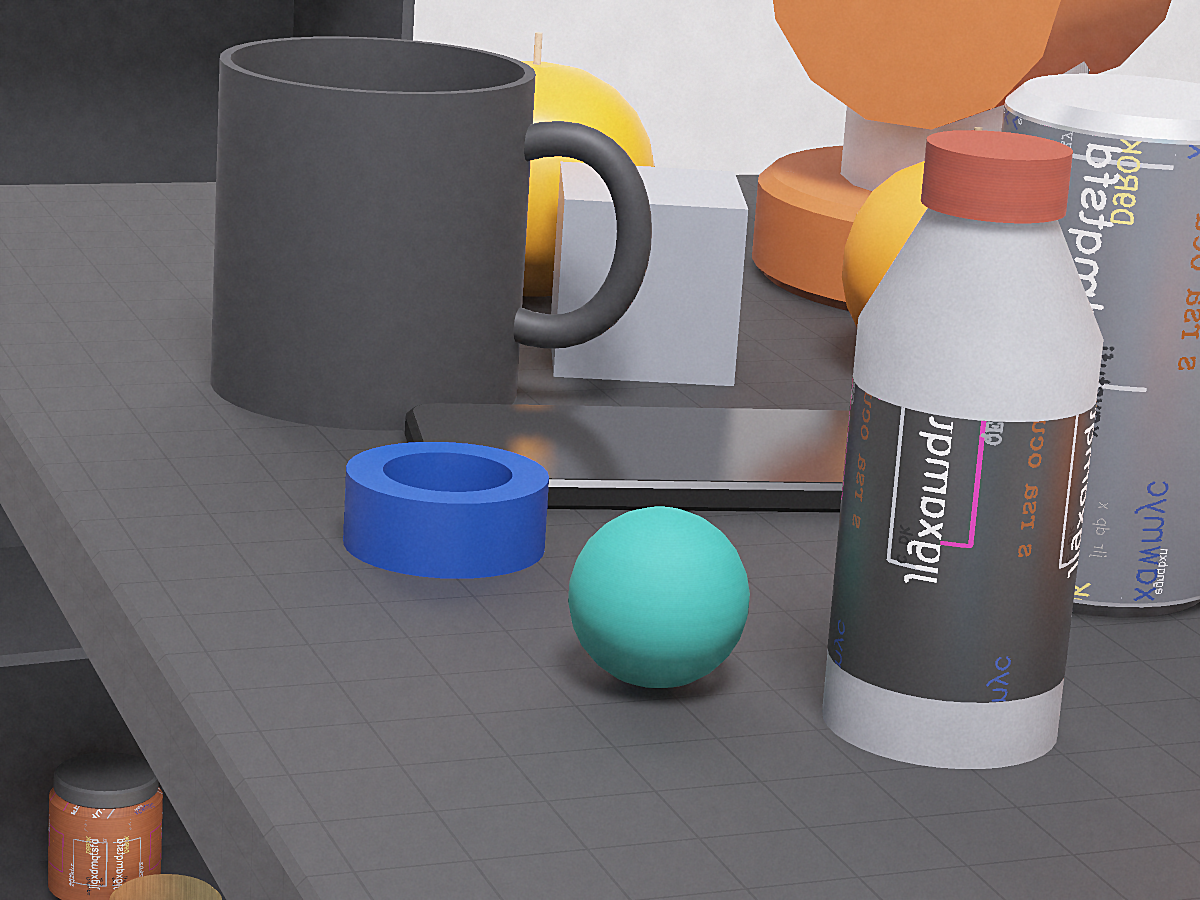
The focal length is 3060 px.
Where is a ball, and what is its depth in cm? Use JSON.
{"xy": [658, 597], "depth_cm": 65.1}
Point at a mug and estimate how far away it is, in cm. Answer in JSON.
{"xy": [390, 228], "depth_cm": 83.1}
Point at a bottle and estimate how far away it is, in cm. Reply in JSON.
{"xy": [966, 468], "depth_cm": 62.2}
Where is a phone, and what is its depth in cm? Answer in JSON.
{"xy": [659, 453], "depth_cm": 81.6}
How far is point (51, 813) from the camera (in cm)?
235.5
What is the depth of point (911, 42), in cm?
98.8
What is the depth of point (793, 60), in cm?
356.3
